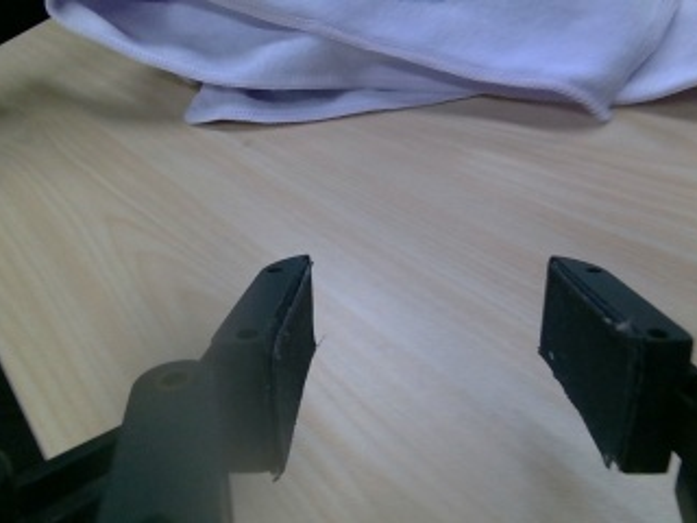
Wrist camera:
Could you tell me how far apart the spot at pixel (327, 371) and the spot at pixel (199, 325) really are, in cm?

around 6.1cm

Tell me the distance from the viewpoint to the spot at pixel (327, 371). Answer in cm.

around 16.3cm

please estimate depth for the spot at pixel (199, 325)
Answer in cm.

around 19.2cm

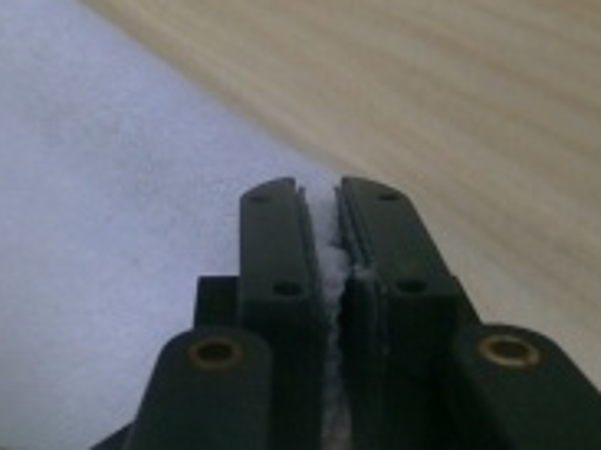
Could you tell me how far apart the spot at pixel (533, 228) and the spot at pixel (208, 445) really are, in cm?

around 8.7cm

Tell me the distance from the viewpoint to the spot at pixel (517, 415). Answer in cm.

around 6.3cm

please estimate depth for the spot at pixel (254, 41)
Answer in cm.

around 15.5cm

